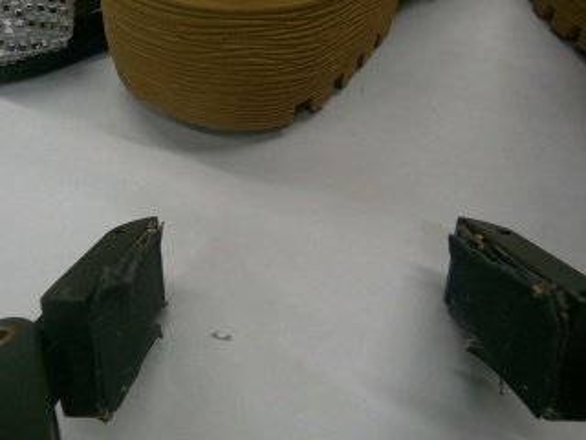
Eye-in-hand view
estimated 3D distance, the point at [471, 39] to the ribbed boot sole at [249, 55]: 4.6 inches
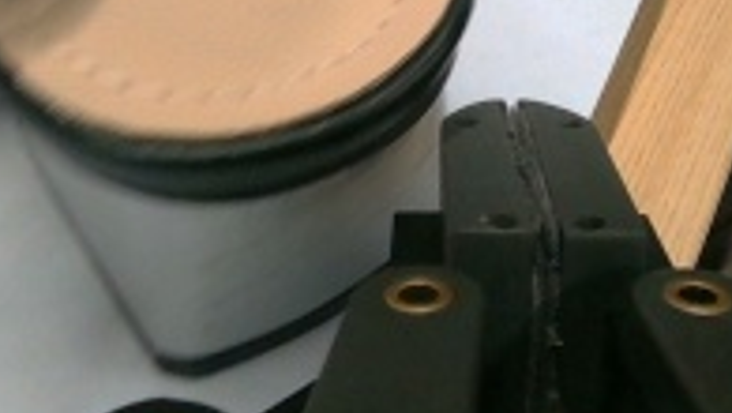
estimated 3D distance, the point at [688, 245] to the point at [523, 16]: 2.1 inches
